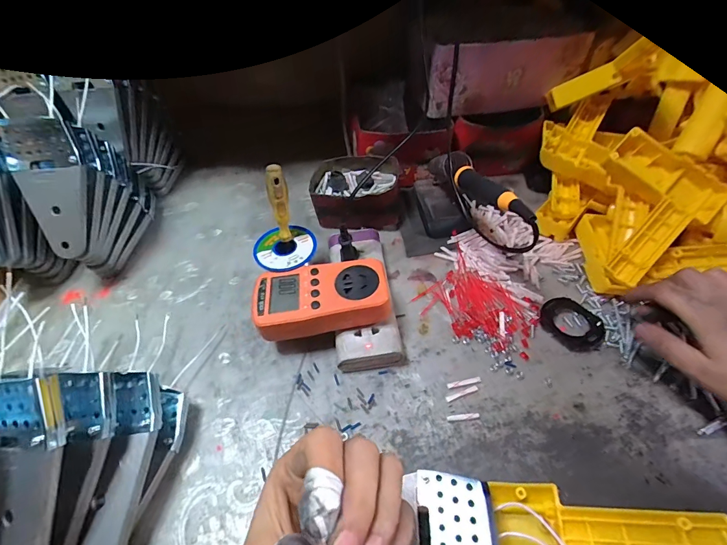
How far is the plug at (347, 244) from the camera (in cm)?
40.3
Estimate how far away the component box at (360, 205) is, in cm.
49.6
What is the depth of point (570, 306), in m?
0.369
